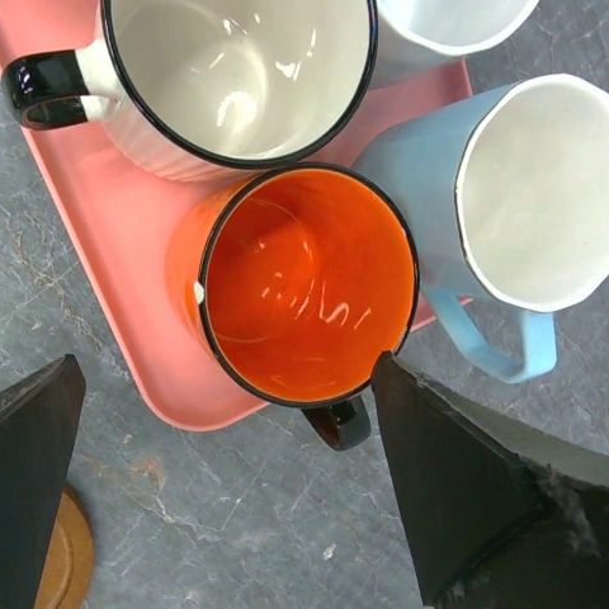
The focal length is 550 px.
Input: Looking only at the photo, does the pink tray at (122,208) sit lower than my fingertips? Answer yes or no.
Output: No.
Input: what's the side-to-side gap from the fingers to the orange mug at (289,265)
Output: 3.1cm right.
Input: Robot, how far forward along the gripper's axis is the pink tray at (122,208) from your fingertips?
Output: ~11.6cm.
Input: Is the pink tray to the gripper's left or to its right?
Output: Left.
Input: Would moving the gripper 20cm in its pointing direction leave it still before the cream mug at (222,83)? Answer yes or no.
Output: No.
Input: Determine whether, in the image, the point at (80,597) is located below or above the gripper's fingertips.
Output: Below.
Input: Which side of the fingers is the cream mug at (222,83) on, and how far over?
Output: 0.4cm left.
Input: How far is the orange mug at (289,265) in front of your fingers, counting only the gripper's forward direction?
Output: ~11.4cm.
